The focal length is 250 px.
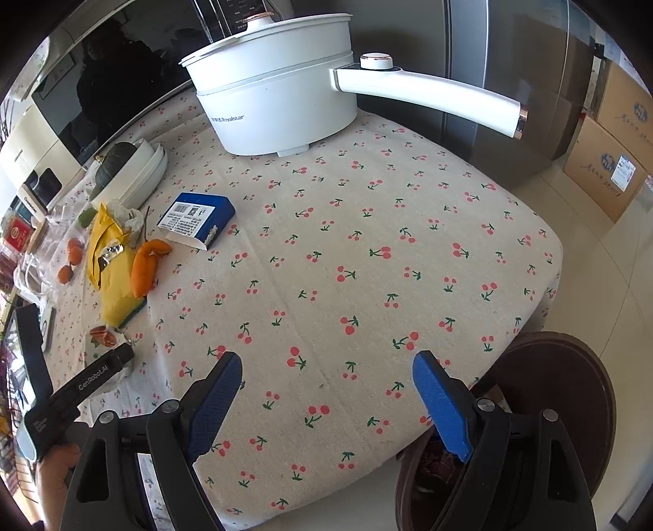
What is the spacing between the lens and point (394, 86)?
7.41 inches

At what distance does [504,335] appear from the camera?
14.8 cm

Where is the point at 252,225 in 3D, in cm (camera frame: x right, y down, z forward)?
(-7.7, -6.2, 24.2)

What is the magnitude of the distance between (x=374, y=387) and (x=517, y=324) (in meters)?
0.12

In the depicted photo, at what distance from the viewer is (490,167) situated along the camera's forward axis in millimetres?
386

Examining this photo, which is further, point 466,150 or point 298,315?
point 466,150

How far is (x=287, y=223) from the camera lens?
234 mm

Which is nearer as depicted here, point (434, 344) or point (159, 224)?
point (434, 344)

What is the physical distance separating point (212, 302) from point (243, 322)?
4.0 centimetres

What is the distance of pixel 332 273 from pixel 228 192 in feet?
0.60

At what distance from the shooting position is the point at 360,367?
0.16 m

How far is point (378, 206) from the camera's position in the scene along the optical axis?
0.23 m

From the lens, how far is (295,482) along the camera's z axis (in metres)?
0.13

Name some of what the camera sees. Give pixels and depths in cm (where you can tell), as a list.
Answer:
- blue box (196, 220): 22.9 cm
- white Royalstar pot (273, 102): 22.1 cm
- brown trash bin (571, 408)

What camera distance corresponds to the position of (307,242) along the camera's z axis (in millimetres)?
218

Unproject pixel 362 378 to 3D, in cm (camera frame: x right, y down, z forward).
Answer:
(2.2, 5.9, 15.5)

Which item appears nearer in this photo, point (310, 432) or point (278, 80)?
point (310, 432)

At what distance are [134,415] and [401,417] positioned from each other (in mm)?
253
